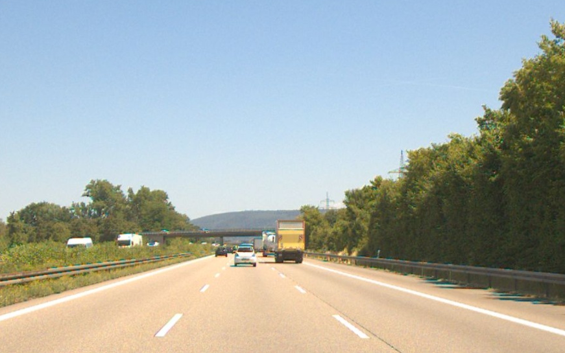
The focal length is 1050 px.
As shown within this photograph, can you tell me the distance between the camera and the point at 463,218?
60.0 metres

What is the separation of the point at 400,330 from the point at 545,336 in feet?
8.73

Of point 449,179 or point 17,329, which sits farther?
point 449,179

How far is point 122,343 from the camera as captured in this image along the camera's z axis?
16288 millimetres

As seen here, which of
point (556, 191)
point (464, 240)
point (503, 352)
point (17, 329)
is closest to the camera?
point (503, 352)

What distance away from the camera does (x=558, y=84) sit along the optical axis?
41406 mm

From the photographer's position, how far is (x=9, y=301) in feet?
86.5

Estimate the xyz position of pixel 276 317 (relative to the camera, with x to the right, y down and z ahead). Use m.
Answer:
(-0.12, 2.93, 22.66)

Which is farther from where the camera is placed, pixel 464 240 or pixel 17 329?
pixel 464 240

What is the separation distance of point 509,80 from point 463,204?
11.9 meters

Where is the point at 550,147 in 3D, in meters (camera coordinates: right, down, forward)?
(10.72, -1.09, 42.17)

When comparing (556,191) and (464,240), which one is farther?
(464,240)

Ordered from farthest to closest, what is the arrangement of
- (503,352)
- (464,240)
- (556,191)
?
1. (464,240)
2. (556,191)
3. (503,352)

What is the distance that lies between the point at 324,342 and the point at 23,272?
18.0 meters

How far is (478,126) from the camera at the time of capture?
59981 mm

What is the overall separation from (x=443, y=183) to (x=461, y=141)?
3785 millimetres

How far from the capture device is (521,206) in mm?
47855

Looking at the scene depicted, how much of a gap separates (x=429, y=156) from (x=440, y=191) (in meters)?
6.38

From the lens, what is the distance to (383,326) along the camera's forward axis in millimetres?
20135

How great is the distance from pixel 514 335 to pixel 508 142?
3158 centimetres

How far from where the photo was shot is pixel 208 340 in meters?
17.1

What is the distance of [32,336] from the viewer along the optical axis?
1748 cm

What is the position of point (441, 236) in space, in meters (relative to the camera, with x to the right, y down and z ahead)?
(10.11, 3.69, 66.80)
